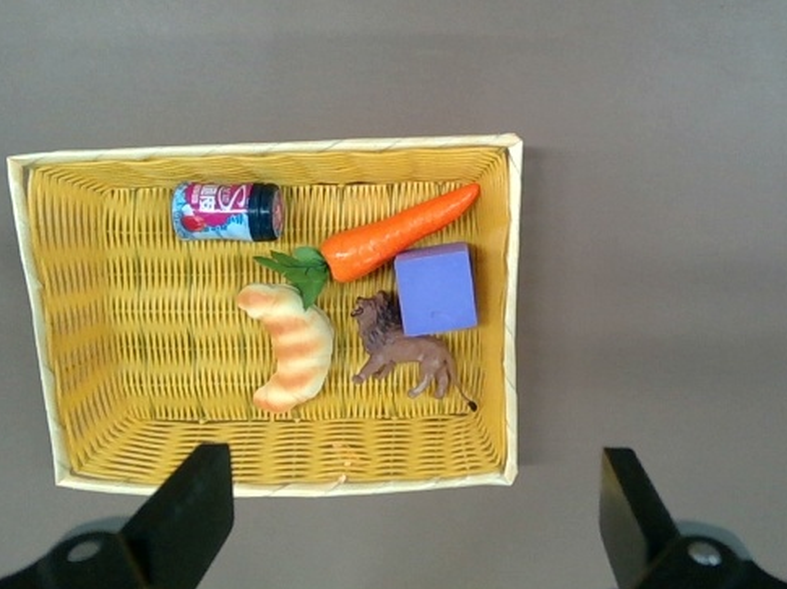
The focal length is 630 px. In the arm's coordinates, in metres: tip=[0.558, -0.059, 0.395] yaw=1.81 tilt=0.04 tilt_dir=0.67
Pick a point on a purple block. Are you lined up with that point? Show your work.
Purple block: pixel (434, 275)
Spot straight below the gripper: (439, 233)
Offset right in the image ≈ -0.004 m
Offset up in the image ≈ -0.025 m
Image right, in the arm's axes = (cos(yaw), sin(yaw)) = (cos(1.81), sin(1.81)) = (-0.237, 0.972)
Image up, in the arm's axes = (-sin(yaw), cos(yaw)) = (-0.972, -0.237)
Move = offset right × image right + offset up × image up = -0.004 × (-0.237, 0.972) + (-0.025) × (-0.972, -0.237) = (0.025, 0.002) m
New position = tip + move = (0.558, -0.059) + (0.025, 0.002) = (0.583, -0.057) m
Length of the move = √(0.025² + 0.002²) = 0.025 m
Lined up (within 0.02 m)? 0.025 ≥ 0.02, so no
